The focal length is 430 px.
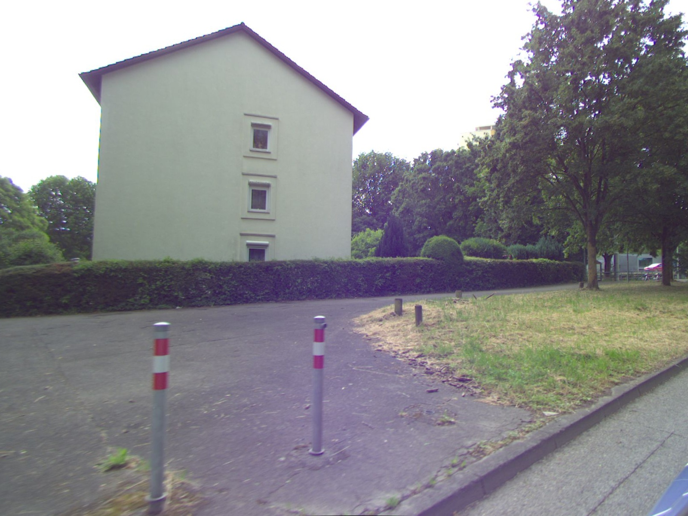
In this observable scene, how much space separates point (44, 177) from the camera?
62905 millimetres

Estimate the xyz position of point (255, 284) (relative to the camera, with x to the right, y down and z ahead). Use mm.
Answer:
(-3193, 934, 15606)

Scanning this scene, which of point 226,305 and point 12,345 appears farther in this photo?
point 226,305

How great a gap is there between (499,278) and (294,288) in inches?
455

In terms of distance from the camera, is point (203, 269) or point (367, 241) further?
point (367, 241)

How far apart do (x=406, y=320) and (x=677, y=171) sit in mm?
14384

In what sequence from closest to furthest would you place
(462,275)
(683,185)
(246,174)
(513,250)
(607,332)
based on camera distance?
(607,332), (683,185), (246,174), (462,275), (513,250)

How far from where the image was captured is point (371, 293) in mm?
17775

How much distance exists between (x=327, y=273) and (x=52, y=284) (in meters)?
8.93

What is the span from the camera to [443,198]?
150 ft

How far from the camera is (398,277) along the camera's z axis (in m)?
18.5

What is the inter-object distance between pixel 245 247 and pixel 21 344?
1174 centimetres

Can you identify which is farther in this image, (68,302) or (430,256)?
(430,256)

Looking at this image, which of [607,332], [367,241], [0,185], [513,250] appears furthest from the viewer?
[0,185]

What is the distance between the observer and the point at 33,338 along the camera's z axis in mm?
8047

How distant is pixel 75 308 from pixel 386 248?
13195mm

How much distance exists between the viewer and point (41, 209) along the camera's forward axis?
61.4 m

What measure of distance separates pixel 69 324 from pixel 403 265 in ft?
41.2

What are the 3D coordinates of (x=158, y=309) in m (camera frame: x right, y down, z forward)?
(-5.88, 1.58, 13.80)

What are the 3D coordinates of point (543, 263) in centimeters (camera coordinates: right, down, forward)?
(1216, 33, 2559)

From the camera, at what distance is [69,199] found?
206 ft

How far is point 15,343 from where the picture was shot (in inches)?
297

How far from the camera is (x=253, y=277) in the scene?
1564 cm
